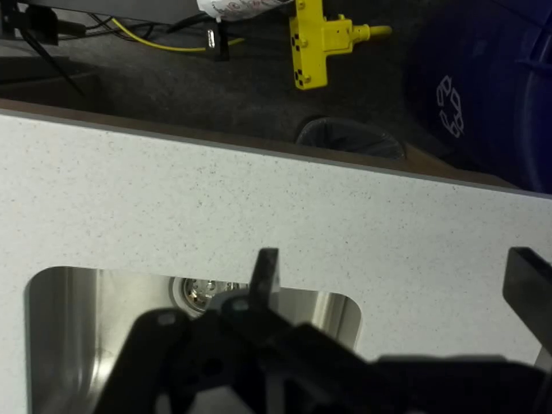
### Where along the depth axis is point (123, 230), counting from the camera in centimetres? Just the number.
45.7

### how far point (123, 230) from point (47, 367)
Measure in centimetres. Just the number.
27.4

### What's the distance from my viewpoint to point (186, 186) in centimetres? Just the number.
44.4

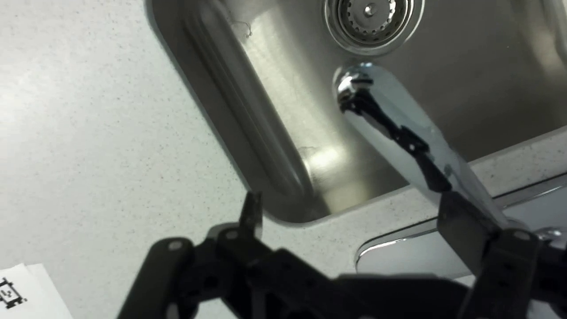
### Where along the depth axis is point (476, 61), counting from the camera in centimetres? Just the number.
39.0

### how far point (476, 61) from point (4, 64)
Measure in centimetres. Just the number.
50.3

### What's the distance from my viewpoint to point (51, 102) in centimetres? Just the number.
31.4

